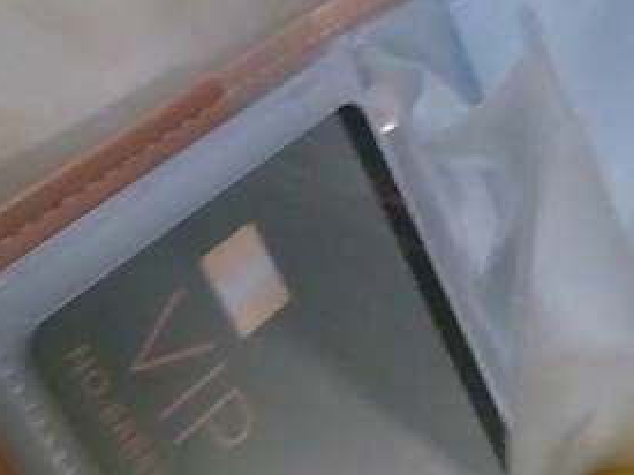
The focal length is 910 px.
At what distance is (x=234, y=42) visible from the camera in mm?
119

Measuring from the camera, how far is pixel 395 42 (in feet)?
0.42

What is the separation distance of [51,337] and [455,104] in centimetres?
6.7

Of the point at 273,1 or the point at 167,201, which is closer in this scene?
the point at 167,201

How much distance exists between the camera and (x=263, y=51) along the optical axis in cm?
12.2

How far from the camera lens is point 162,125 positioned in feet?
0.36

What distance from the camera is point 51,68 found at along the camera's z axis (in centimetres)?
10.4

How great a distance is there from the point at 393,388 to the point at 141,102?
0.05 metres

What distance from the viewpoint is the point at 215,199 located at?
0.10m

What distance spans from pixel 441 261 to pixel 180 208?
3.9 centimetres

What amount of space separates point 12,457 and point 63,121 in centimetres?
3.8

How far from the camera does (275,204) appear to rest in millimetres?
105

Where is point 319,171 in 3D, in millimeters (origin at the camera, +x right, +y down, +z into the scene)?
(0, -8, 110)

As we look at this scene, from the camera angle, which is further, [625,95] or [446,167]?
[625,95]

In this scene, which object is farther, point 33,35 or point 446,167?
point 446,167

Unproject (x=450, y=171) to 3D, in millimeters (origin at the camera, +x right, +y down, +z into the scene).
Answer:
(18, -9, 123)

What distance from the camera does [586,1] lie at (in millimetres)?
149
